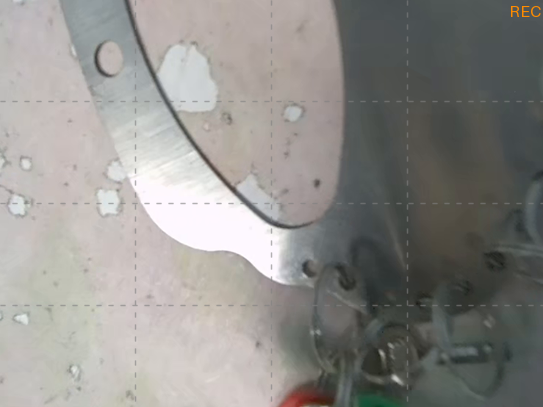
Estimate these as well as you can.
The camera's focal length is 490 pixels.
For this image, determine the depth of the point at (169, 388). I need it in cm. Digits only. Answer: 14.3
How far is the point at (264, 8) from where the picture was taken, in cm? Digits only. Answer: 12.2
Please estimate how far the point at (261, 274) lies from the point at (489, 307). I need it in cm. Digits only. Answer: 5.5
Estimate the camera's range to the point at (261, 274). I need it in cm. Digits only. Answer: 13.0
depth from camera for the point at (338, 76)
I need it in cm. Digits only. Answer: 11.8
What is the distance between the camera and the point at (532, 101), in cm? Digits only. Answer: 10.5
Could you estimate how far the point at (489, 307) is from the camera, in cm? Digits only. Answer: 11.3
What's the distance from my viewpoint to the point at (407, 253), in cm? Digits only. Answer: 11.8
